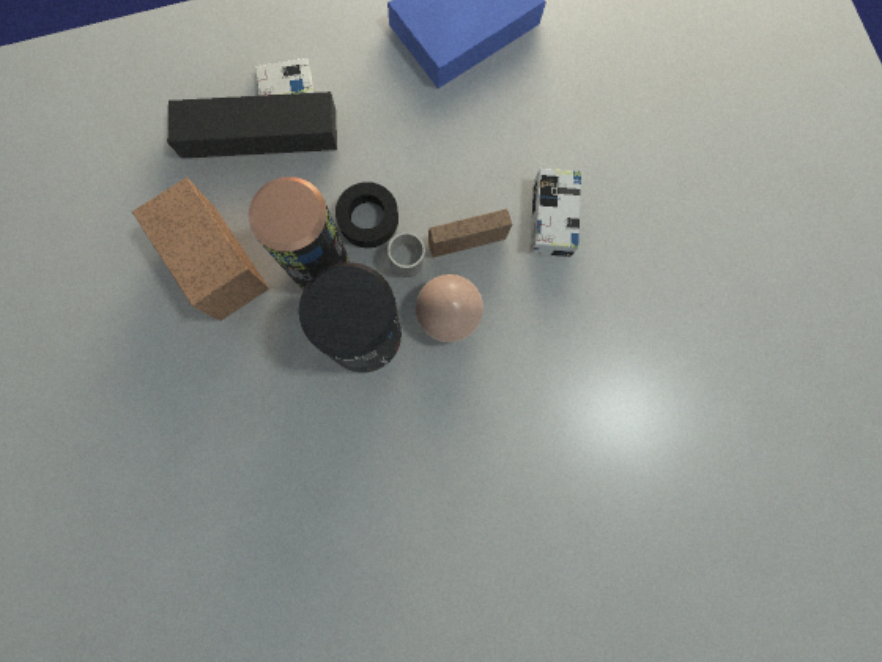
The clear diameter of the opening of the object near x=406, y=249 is 28 mm.
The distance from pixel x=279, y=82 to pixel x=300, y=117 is 57 mm.
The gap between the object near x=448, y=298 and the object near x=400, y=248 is 17 mm.
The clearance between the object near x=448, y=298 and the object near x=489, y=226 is 26 mm.
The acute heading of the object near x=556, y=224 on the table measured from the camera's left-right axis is 85 degrees.
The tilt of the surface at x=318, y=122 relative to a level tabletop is 0 degrees.
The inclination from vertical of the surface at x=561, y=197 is 90 degrees.
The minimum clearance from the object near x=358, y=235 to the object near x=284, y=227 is 7 mm.
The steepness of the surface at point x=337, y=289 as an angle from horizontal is 0 degrees.
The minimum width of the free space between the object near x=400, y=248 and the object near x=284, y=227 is 36 mm.
